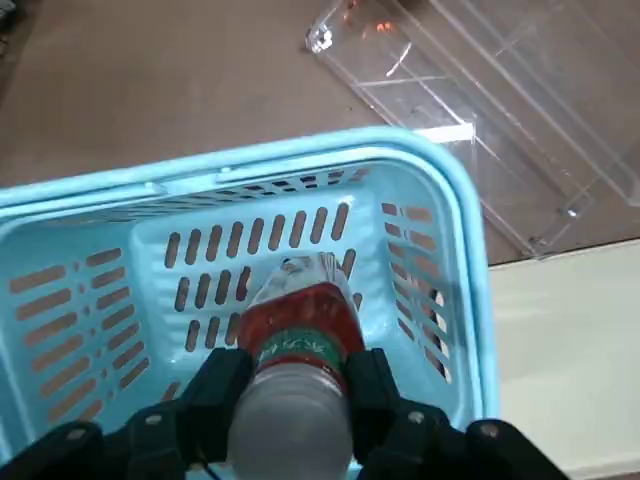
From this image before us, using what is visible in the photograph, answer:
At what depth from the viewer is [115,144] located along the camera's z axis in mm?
383

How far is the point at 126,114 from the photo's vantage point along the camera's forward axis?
0.38 m

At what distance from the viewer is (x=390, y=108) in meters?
0.38

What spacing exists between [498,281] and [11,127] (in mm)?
518

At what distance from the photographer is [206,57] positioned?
1.218 ft

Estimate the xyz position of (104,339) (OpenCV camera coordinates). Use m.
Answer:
(-0.191, 0.083, 0.335)

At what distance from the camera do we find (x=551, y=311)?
41.5 centimetres

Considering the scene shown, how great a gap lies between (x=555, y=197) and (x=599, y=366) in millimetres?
198

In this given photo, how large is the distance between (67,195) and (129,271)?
18.2 centimetres

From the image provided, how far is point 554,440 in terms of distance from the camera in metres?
0.44

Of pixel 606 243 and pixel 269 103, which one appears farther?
pixel 606 243

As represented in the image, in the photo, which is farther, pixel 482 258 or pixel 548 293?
pixel 548 293

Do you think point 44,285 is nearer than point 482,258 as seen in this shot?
No

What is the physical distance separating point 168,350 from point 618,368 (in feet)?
1.62

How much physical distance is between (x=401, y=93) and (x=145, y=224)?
287 millimetres

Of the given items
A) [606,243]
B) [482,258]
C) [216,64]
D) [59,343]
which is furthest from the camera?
[606,243]

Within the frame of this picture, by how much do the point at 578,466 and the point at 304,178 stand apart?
465 millimetres

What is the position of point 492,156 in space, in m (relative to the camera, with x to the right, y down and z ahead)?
(0.171, -0.089, 0.389)

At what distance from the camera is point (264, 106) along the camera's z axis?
380mm

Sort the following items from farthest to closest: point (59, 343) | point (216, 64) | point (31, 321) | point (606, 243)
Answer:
1. point (606, 243)
2. point (216, 64)
3. point (59, 343)
4. point (31, 321)

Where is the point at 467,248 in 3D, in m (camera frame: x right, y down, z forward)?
(0.083, 0.003, 0.223)

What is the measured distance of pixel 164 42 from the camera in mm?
368

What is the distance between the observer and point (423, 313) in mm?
306
